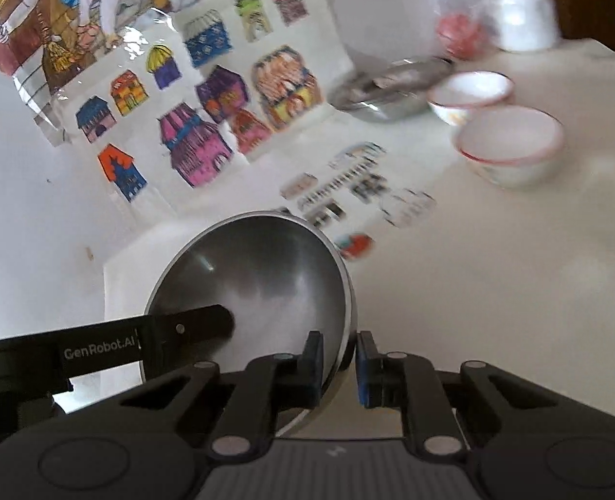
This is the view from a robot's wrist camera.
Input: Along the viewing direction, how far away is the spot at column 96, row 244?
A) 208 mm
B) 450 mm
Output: B
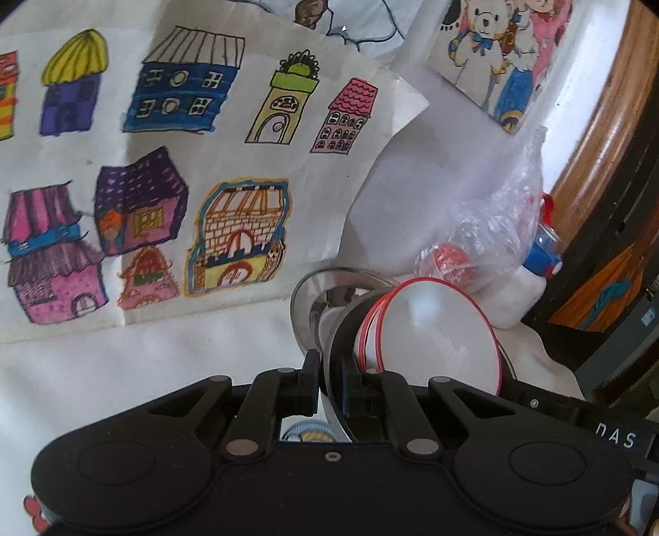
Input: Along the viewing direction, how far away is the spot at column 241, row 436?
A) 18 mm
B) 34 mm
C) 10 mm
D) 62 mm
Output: D
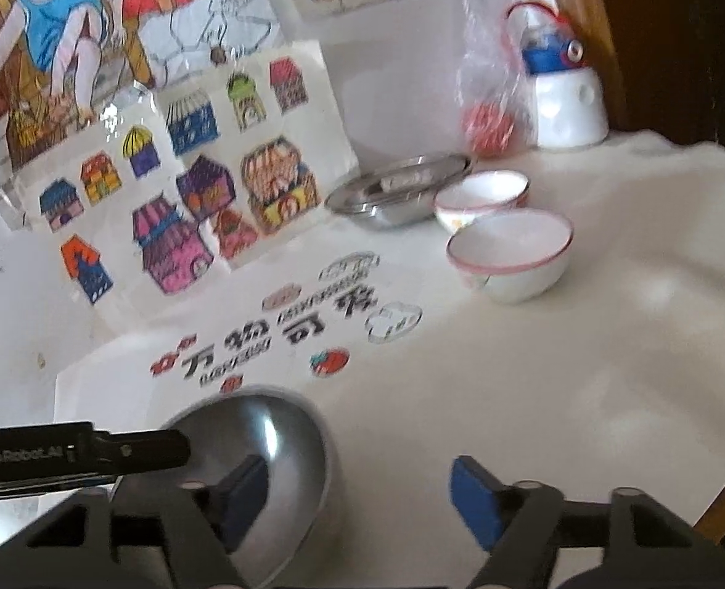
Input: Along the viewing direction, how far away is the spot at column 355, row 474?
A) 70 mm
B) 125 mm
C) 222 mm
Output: C
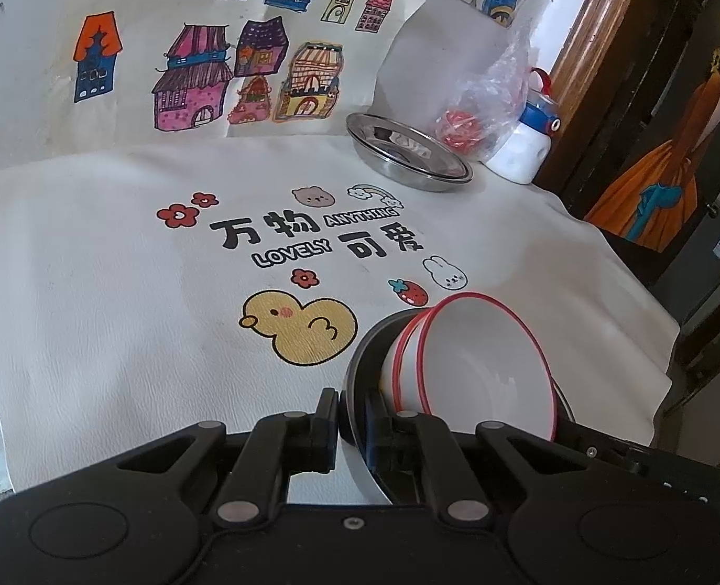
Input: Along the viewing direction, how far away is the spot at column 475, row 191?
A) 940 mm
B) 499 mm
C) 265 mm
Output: B
